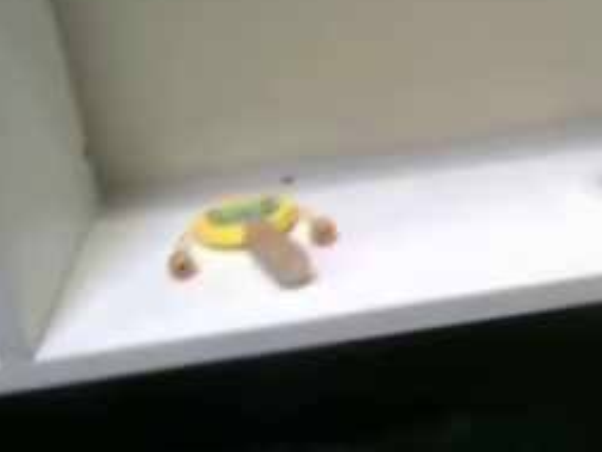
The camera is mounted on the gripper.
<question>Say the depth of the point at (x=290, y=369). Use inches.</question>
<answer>around 16.7 inches</answer>
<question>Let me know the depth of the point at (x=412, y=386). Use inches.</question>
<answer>around 15.6 inches</answer>
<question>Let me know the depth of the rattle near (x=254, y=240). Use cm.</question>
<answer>around 35.7 centimeters</answer>
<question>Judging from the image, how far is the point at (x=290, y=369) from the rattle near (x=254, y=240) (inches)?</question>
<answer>around 3.9 inches</answer>
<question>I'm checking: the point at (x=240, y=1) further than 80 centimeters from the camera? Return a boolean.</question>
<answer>false</answer>
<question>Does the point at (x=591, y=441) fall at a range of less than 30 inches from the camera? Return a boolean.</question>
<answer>true</answer>
